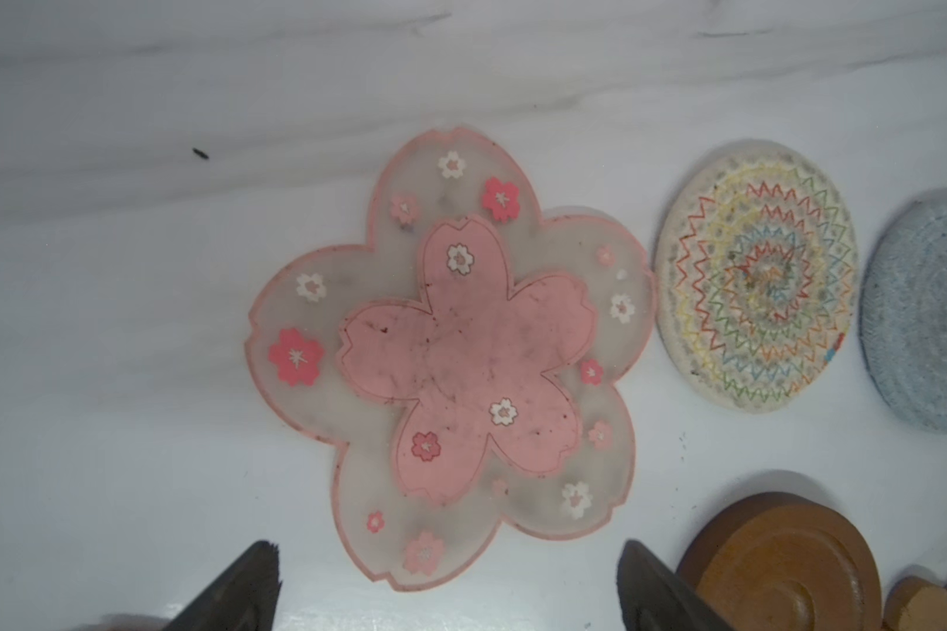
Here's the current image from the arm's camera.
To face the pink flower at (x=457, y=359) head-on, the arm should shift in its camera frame up.
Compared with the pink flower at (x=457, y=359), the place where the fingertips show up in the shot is lower.
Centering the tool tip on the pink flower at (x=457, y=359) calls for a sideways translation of 5 mm right.
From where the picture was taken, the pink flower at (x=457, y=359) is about 146 mm away.
